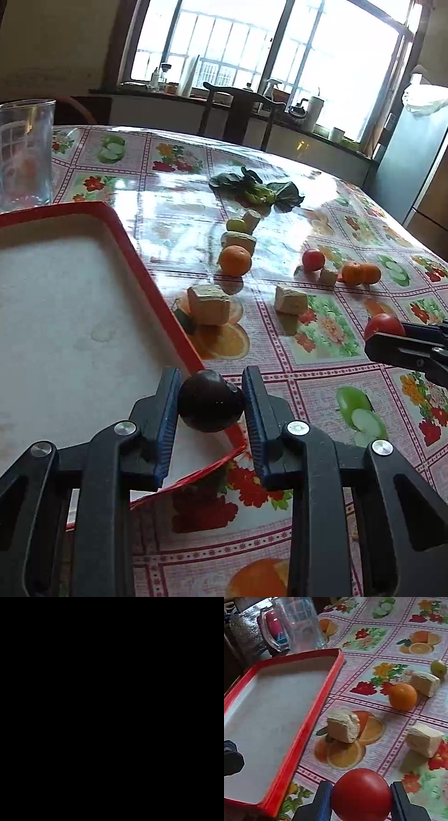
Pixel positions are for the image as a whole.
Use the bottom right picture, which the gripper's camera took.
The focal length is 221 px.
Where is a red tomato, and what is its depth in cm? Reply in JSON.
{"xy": [361, 797], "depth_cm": 10.3}
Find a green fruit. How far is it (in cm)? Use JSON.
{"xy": [438, 667], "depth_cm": 28.8}
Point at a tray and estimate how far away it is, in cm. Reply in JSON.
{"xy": [267, 717], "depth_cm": 32.5}
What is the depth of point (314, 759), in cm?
24.8
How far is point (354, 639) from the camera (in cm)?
45.5
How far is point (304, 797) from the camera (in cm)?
21.6
